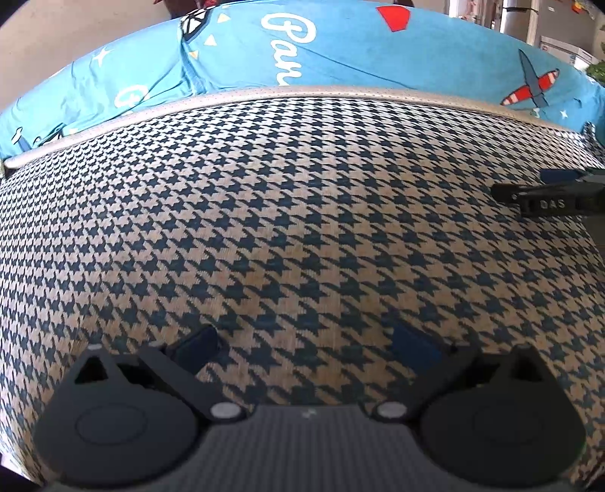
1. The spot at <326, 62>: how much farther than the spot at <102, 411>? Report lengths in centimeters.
About 43.3 centimeters
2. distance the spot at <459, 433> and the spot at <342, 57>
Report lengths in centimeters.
About 63.3 centimeters
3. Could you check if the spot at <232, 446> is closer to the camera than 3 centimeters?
Nope
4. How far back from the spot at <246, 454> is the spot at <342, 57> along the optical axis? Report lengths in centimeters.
About 42.5 centimeters
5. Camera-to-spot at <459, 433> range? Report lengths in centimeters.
About 5.2 centimeters
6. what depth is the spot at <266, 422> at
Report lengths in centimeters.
About 6.1 centimeters
